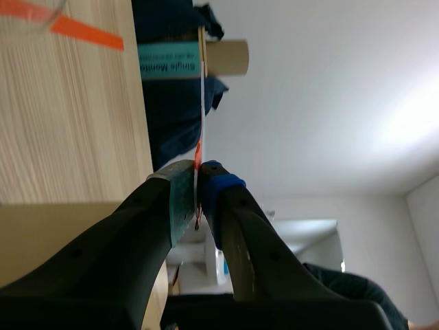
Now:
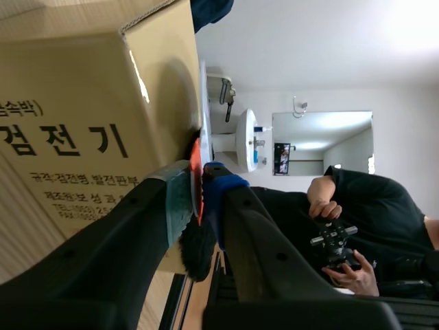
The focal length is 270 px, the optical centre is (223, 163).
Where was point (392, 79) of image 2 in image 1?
[348, 188]
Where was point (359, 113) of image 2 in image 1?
[324, 221]
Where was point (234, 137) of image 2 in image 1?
[203, 247]
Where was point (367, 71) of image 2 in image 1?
[325, 181]
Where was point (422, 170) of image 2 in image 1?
[394, 276]
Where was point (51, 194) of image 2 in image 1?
out of view
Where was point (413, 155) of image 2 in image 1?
[381, 260]
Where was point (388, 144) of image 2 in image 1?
[356, 250]
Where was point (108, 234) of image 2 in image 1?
on the gripper
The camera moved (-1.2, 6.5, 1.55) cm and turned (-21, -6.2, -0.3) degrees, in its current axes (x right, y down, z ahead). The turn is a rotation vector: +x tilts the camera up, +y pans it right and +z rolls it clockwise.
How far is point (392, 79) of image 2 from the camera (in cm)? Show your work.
In image 1: (348, 188)
Lens distortion: small
Corrected for the turn = (348, 188) rotated by (21, 6.2, 0.3) degrees = (391, 86)
Parallax in y = 86 - 79 = 7 px, too small to triangulate
Depth ~ 211.6 cm
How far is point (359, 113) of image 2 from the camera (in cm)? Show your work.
In image 1: (324, 221)
Lens distortion: small
Corrected for the turn = (324, 221) rotated by (21, 6.2, 0.3) degrees = (358, 122)
Parallax in y = 122 - 113 = 9 px, too small to triangulate
Depth ~ 238.0 cm
